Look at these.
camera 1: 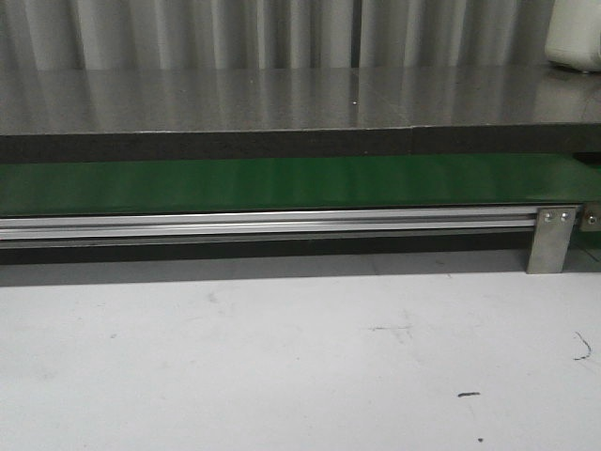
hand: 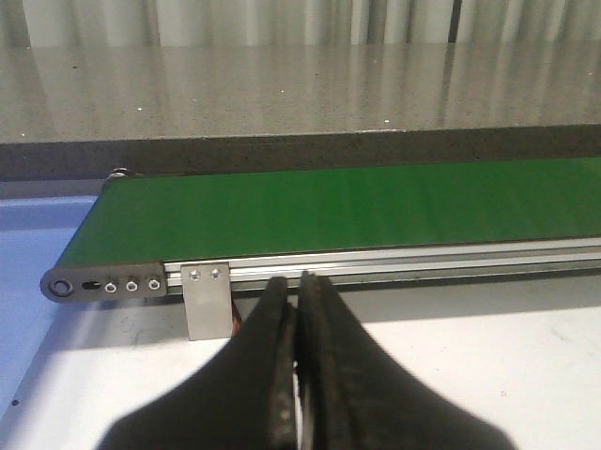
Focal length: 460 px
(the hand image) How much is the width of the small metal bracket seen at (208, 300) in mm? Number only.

34

